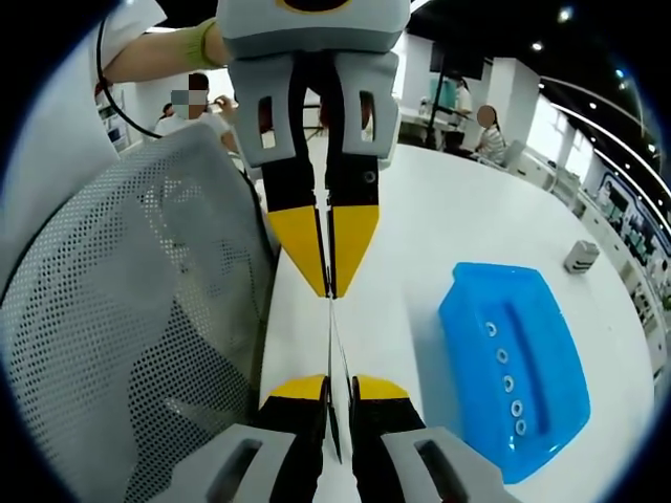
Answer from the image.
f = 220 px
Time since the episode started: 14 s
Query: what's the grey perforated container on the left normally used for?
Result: It's normally used for holding or storing things.
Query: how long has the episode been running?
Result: The episode has been running for 14 s.
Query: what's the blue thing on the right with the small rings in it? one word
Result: Tray
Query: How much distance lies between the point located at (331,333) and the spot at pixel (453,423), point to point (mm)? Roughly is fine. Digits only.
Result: 121
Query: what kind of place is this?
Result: It's an indoor workspace with people, desks and ceiling lights in the background.
